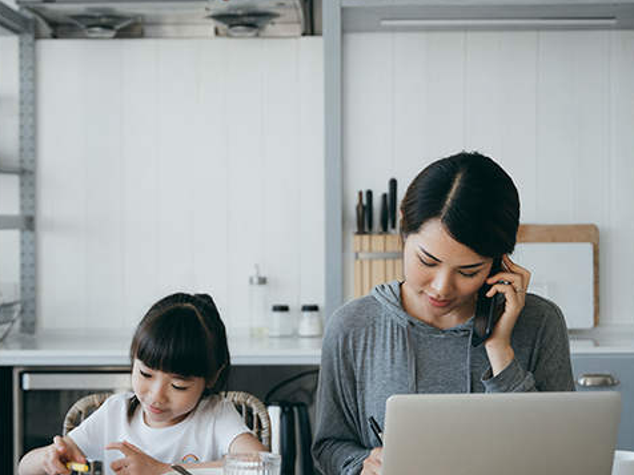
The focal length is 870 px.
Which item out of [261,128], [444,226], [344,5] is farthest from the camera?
[261,128]

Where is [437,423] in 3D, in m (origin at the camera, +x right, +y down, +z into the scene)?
(0.16, 0.24, 1.12)

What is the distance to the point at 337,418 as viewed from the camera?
166 cm

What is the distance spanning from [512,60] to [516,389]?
1780mm

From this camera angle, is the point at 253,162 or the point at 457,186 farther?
the point at 253,162

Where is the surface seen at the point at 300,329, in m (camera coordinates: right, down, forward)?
(-0.06, 0.31, 2.90)

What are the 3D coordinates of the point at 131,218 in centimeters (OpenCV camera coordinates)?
(-67, -7, 309)

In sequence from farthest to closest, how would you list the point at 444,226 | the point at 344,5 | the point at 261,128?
the point at 261,128 > the point at 344,5 > the point at 444,226

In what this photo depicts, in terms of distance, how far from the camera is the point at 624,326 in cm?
303

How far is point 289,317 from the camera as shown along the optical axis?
2.98 meters

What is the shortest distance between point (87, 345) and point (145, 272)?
46 centimetres

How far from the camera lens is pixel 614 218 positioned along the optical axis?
3041 millimetres

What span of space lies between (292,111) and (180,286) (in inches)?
29.2

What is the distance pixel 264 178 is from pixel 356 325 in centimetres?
145

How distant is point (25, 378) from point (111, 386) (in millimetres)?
259

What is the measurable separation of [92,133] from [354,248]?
1.02 m

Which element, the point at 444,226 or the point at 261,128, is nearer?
the point at 444,226

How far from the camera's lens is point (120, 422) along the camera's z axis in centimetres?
180

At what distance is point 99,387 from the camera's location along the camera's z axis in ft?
8.32

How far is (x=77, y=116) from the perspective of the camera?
308 cm

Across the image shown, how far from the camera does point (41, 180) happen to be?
3.08m

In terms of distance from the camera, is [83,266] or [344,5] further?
[83,266]

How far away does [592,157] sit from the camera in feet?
9.98
